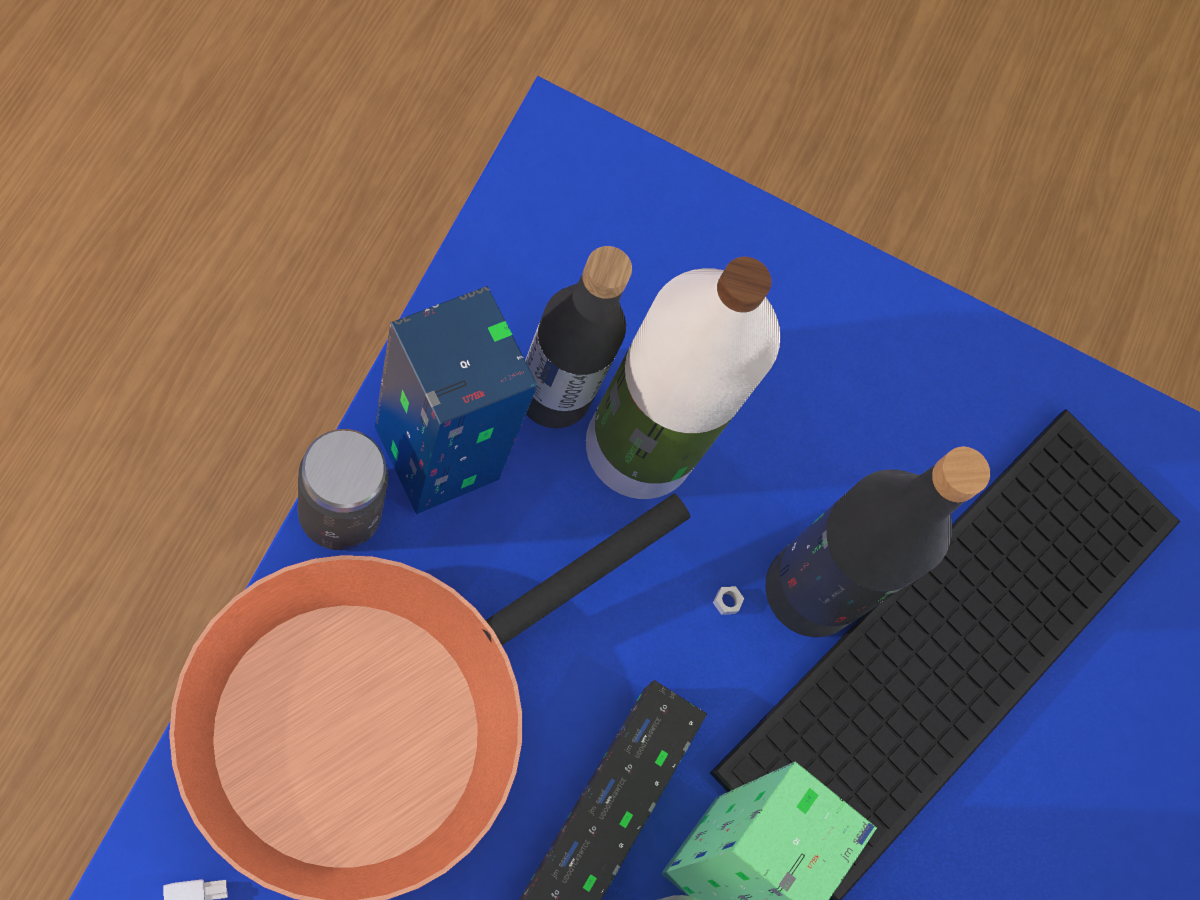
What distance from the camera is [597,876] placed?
3.581 ft

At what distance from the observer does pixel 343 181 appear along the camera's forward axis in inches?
80.16

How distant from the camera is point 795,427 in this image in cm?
127.0

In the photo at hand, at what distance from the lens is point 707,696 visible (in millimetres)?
1185

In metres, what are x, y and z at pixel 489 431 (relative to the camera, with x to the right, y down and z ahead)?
(-0.075, -0.013, 1.069)

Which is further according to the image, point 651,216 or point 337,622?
point 651,216

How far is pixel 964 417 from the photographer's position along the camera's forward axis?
1.301 m

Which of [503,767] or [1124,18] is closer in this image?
[503,767]

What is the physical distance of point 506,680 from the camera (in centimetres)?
112.0

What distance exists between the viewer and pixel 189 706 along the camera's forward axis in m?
1.082

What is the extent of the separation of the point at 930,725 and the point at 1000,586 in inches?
5.08

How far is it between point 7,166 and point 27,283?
0.161 metres

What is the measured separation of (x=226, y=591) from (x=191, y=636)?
0.065 m

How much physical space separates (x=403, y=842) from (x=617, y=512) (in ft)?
0.968

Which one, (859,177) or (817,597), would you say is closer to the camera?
(817,597)

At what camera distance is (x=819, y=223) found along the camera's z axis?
1.335m

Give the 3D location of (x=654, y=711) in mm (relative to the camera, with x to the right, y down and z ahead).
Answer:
(39, 188, 1136)

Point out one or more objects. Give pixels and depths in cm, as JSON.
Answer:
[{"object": "bottle", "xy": [578, 340], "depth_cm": 108.7}, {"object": "box", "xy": [771, 842], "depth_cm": 95.9}]
